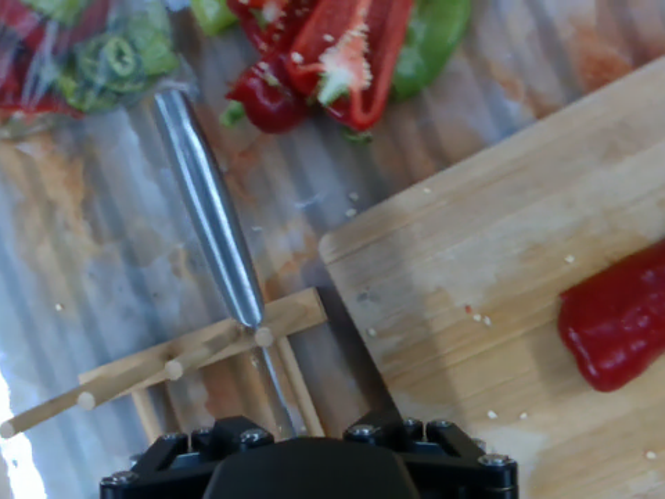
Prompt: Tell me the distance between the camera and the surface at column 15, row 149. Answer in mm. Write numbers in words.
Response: Four hundred four millimetres

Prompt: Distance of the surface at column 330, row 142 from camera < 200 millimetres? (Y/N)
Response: N

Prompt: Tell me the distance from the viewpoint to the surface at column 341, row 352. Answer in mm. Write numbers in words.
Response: Three hundred seventy-six millimetres

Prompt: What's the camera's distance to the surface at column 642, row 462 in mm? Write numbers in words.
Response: Three hundred thirty-eight millimetres

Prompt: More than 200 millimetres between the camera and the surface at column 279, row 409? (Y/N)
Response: Y

